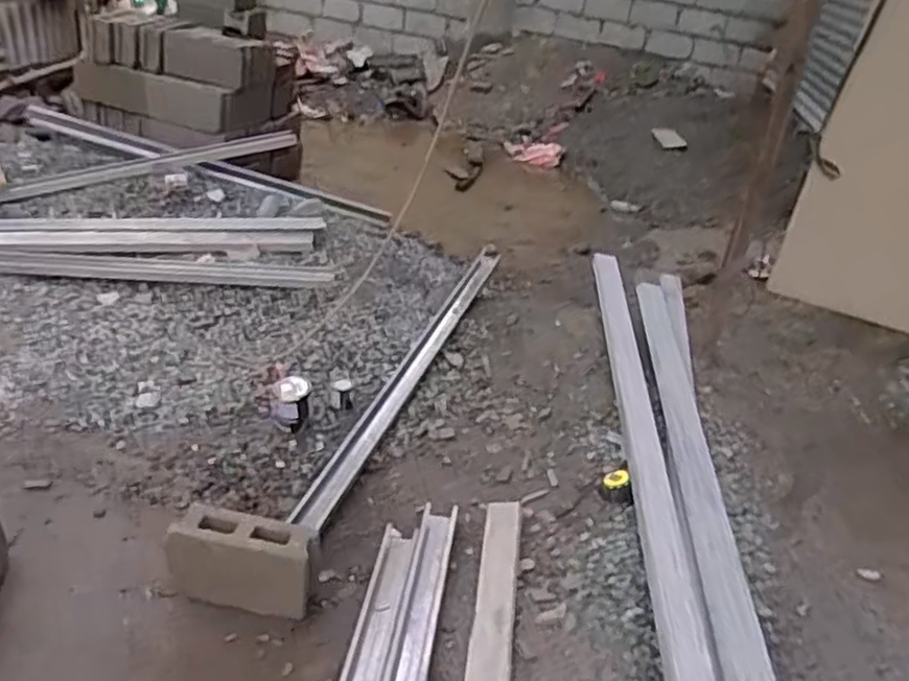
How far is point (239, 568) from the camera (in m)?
1.525
